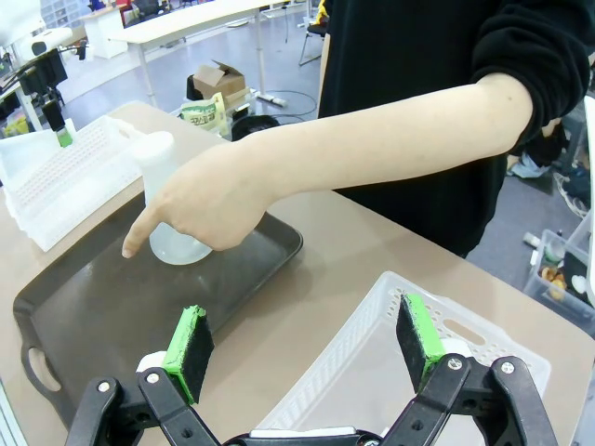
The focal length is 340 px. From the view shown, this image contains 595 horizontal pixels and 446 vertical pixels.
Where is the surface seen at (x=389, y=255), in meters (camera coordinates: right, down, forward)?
(0.126, 0.032, 0.453)

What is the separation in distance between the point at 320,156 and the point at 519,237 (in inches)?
68.22

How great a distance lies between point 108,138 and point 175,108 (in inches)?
89.21

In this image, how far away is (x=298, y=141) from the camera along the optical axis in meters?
0.263

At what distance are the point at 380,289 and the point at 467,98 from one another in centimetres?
20.8

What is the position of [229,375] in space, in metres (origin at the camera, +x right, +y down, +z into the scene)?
(-0.077, 0.162, 0.351)

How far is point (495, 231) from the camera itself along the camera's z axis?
5.172 feet

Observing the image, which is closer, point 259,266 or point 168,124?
point 259,266

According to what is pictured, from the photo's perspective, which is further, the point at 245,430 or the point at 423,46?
the point at 423,46

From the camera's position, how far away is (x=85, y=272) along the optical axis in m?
0.445

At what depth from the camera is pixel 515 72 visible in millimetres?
269

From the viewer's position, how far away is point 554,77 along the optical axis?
25.6cm

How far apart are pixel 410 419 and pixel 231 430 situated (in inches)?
11.93

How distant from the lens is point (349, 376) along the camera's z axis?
344 mm

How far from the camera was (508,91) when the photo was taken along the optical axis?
0.880 ft

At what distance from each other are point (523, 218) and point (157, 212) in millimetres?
1949

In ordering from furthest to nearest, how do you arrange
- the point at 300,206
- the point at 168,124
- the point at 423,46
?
1. the point at 168,124
2. the point at 300,206
3. the point at 423,46

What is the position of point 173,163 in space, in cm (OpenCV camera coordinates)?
(-14.7, -8.1, 37.5)

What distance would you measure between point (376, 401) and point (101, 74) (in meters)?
4.764

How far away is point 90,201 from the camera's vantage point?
51.8 cm

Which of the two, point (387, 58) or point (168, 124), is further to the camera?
point (168, 124)

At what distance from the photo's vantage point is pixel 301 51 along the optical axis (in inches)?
131.85

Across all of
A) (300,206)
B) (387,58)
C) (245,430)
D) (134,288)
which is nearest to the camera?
(245,430)
